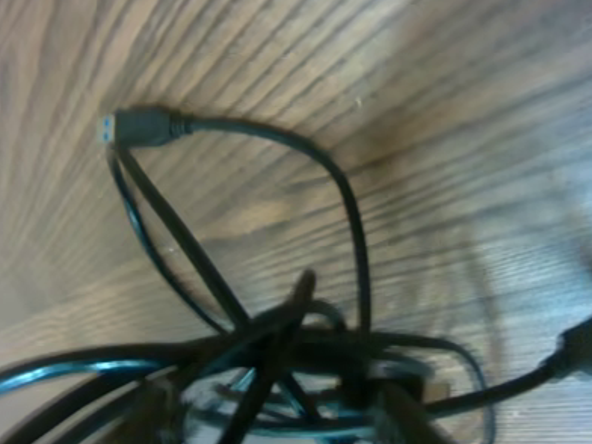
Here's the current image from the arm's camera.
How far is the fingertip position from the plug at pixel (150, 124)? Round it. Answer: Estimated at 0.15m.
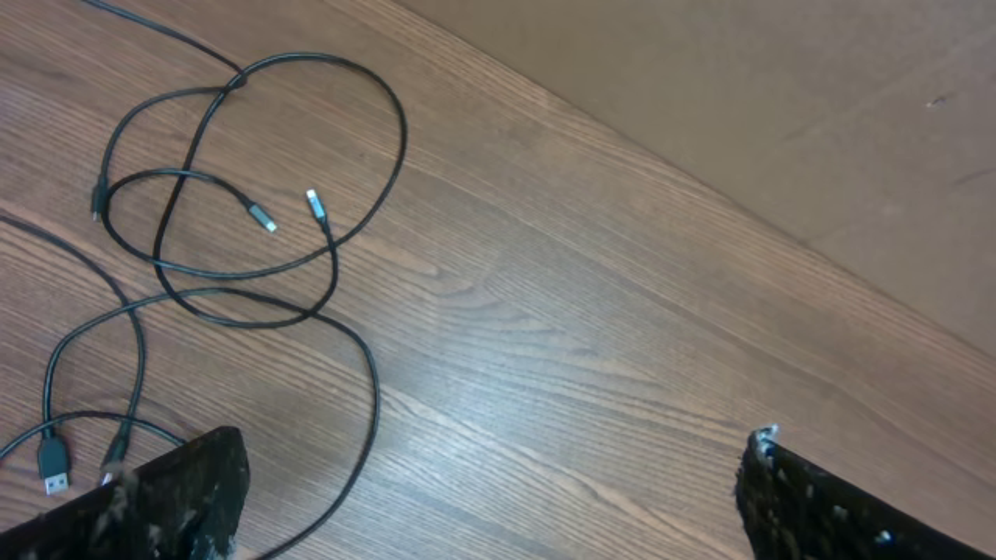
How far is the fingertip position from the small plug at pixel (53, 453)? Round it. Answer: Estimated at 0.45m.
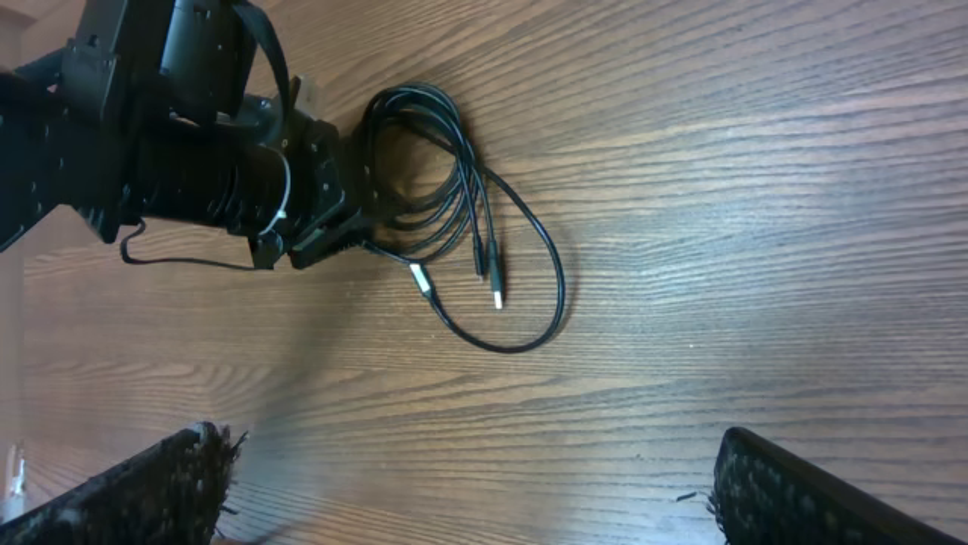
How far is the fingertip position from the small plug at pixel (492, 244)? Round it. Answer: Estimated at 0.29m.
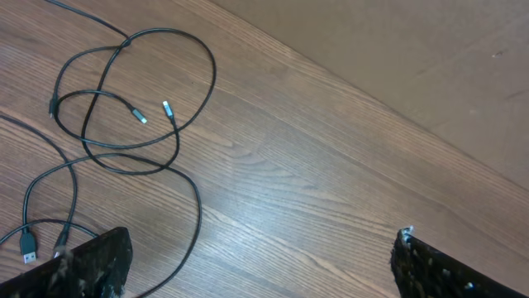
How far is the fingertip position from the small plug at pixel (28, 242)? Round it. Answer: Estimated at 0.45m.
